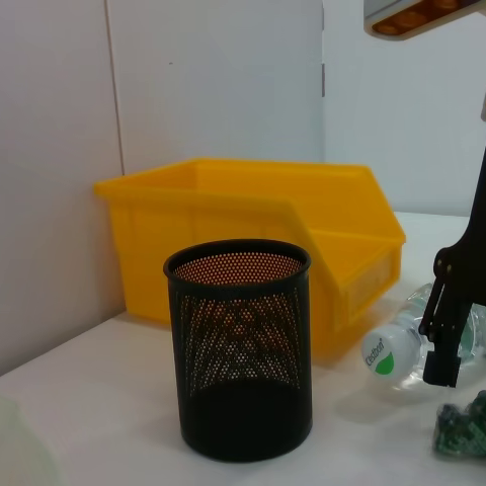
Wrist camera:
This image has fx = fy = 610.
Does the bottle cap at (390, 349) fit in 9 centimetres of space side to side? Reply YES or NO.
YES

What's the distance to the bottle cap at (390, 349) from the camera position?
37.6 centimetres

